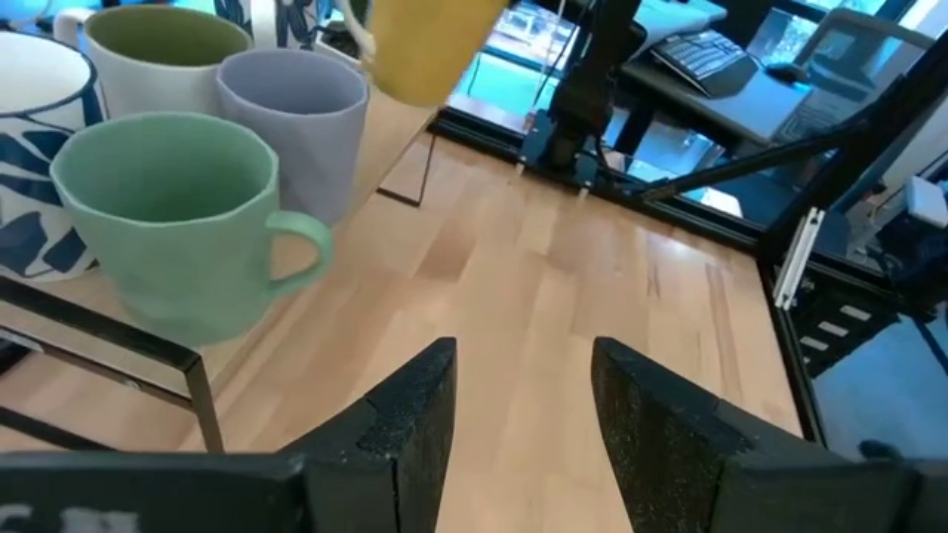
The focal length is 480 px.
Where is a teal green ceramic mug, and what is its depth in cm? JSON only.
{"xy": [163, 175], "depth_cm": 24.5}
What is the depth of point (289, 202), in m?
0.320
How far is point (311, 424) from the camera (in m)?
0.399
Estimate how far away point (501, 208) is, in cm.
69.0
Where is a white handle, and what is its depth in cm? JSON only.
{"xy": [64, 27], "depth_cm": 31.3}
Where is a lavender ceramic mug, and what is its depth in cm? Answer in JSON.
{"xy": [294, 94], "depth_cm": 33.0}
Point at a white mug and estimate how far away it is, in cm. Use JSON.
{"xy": [159, 45], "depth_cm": 33.1}
